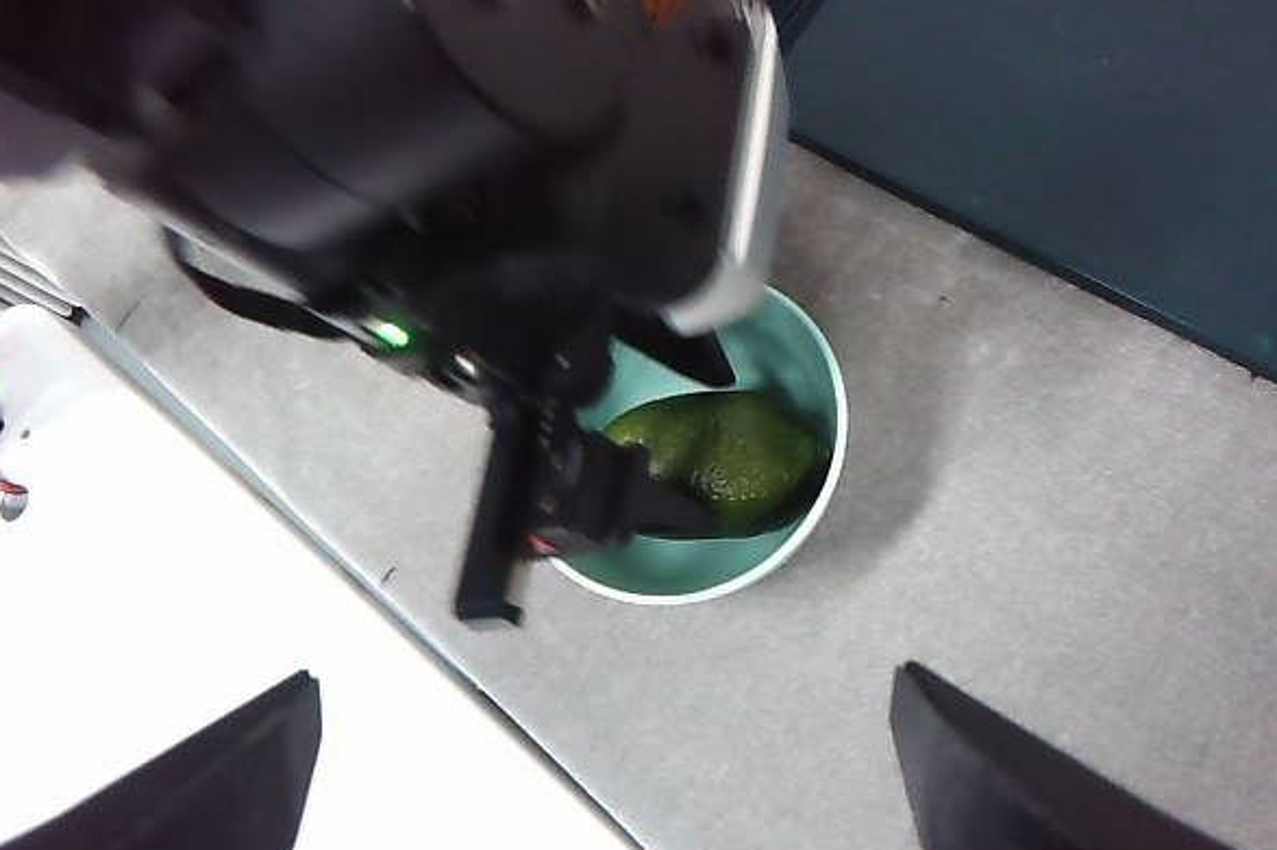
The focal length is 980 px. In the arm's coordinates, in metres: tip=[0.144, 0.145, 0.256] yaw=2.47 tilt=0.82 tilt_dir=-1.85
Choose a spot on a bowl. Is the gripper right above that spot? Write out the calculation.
Bowl: pixel (779, 355)
Going straight down, the gripper lands at: (871, 791)
Error right in the picture ≈ -0.014 m
Error up in the picture ≈ 0.148 m
Picture right, in the arm's axes = (cos(yaw), sin(yaw)) = (cos(2.47), sin(2.47)) = (-0.783, 0.622)
Picture up, in the arm's axes = (-sin(yaw), cos(yaw)) = (-0.622, -0.783)
Move = error right · picture right + error up · picture up = -0.014 · (-0.783, 0.622) + 0.148 · (-0.622, -0.783) = (-0.081, -0.125) m
New position = tip + move = (0.144, 0.145) + (-0.081, -0.125) = (0.063, 0.020) m
Length of the move = √((-0.081)² + (-0.125)²) = 0.149 m
Lined up (within 0.02 m)? 0.149 ≥ 0.02, so no
